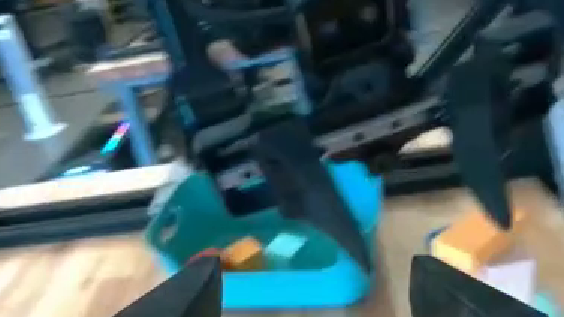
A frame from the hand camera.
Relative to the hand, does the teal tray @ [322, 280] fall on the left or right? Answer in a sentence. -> Horizontally, the teal tray @ [322, 280] is offset from the gripper to the right.
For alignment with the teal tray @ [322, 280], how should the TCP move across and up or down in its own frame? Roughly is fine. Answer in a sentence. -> The gripper should go 1 in to the right and 6 in down.
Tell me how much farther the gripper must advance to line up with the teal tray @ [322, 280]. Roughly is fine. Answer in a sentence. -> Only counting the approach direction, the teal tray @ [322, 280] is forward of the fingertip plane by 10 in.
